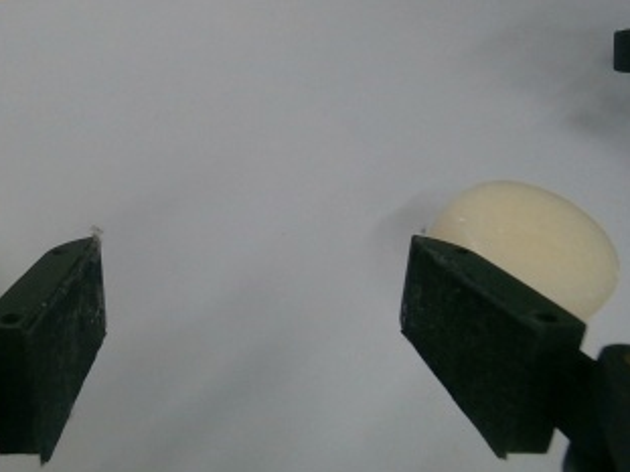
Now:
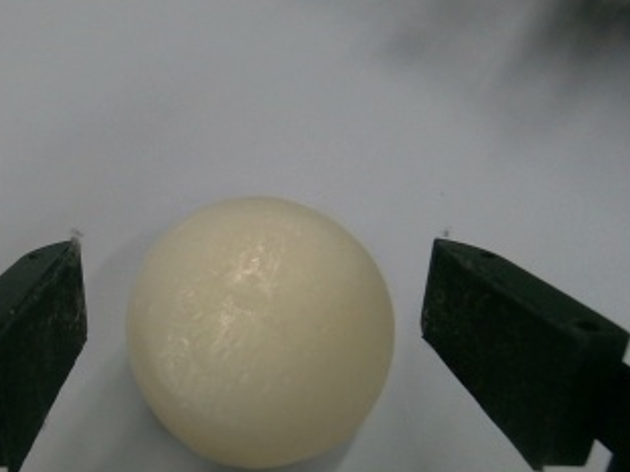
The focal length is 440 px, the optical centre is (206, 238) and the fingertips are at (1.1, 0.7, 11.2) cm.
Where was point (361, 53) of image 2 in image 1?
[554, 119]
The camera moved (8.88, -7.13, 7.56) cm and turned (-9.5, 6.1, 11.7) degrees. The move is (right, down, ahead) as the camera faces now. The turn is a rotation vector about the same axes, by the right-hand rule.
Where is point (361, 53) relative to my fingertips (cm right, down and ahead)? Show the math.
Match in image 1: (554, 119)
Lens distortion: small
Corrected for the turn = (554, 119) rotated by (9.5, -6.1, -11.7) degrees = (467, -16)
Shift in x = 467 - 361 = 106 px
Pixels from centre = 467 - 206 = 261 px
Depth = (focal length * move right - pixels from centre * move ahead) / shift = (440 * 8.88 - 261 * 7.56) / 106 = (3907.2 - 1973.16) / 106 = 1934.04 / 106 = 18.2 cm
Right of the camera = (x - centre x) * depth / focal length = (361 - 206) * 18.2 / 440 = 6.4 cm
Down from the camera = (y - centre y) * depth / focal length = (53 - 238) * 18.2 / 440 = -7.7 cm
From the fingertips = (right, down, depth) - fingertips = (6.4, -7.7, 18.2) - (1.1, 0.7, 11.2) = (5.3, -8.4, 7.0) cm
Would the fingertips close on that exact spot? no
